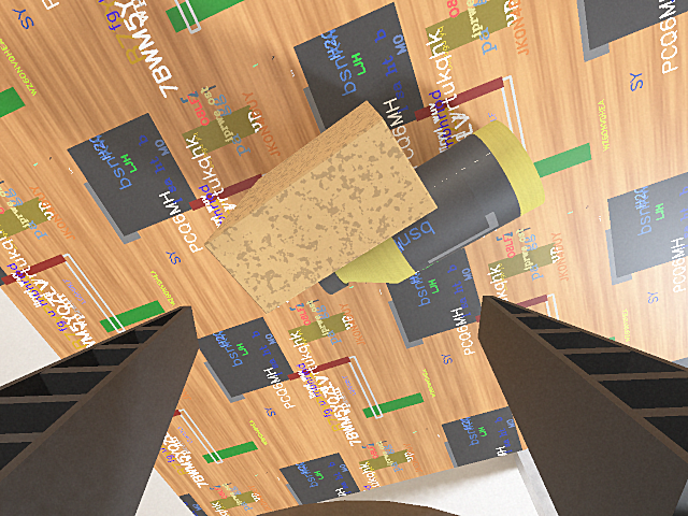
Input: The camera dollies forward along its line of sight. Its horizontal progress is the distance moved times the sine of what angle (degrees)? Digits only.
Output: 25
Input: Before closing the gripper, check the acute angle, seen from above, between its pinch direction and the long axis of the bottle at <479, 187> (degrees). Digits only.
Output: 32
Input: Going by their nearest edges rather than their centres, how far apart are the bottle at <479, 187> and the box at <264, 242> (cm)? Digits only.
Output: 0.5
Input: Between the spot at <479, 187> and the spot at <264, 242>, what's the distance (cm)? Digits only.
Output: 12.8
